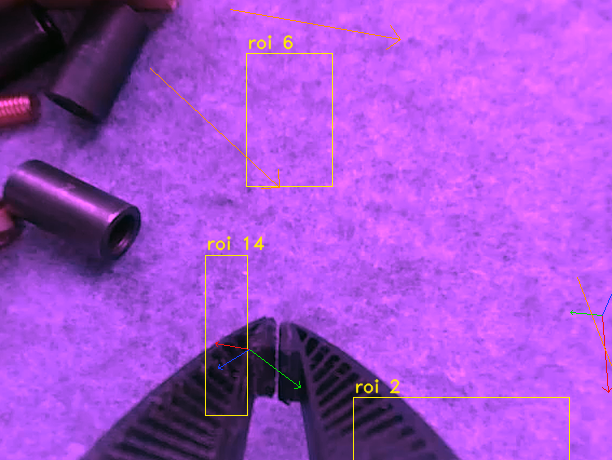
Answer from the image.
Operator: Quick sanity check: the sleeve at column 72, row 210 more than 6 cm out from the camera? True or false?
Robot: true
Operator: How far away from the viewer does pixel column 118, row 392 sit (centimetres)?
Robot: about 14.1 cm
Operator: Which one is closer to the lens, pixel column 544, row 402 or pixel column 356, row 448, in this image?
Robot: pixel column 356, row 448
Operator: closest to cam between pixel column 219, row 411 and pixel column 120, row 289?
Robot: pixel column 219, row 411
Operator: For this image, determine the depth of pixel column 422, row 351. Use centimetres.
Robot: about 13.4 cm
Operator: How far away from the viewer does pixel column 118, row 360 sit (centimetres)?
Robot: about 14.3 cm
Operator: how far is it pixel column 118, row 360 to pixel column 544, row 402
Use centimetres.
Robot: about 11.9 cm
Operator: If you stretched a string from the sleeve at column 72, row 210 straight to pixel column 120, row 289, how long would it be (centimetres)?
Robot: about 2.7 cm
